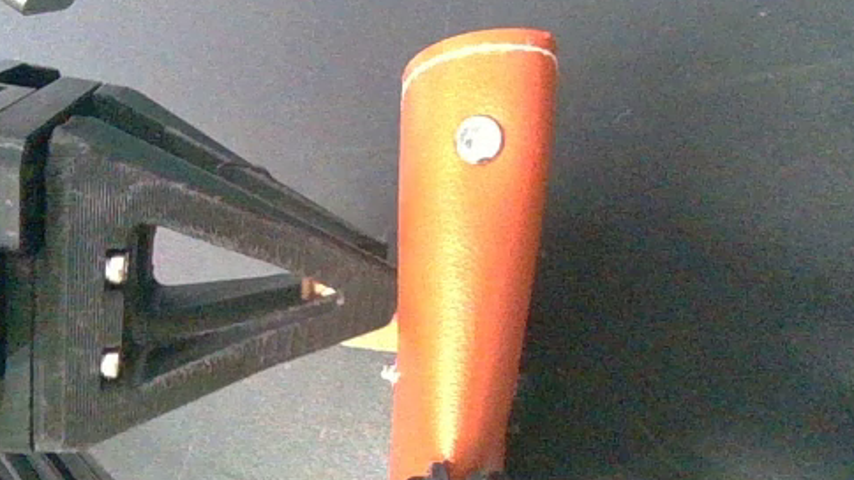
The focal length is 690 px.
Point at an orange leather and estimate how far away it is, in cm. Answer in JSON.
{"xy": [468, 216], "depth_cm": 9.2}
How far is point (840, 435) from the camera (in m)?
0.123
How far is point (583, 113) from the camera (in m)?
0.165
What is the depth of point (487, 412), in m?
0.092
